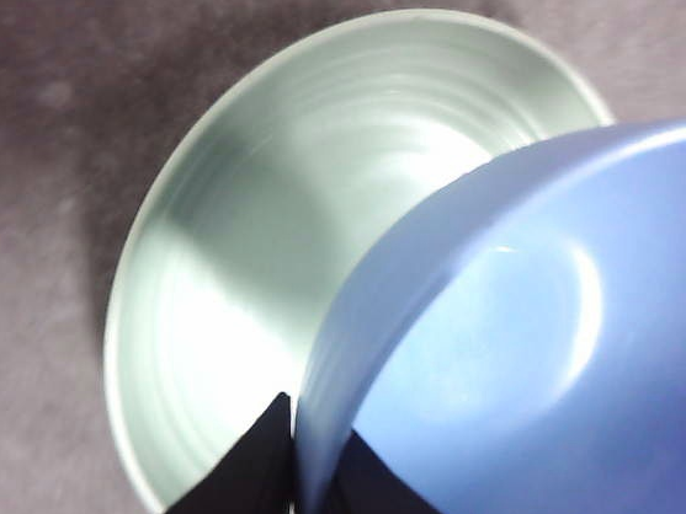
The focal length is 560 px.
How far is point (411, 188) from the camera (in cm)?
19.8
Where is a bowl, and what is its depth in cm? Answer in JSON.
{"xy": [370, 113], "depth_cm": 18.5}
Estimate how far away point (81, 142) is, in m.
0.163
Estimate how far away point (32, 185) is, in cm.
16.1
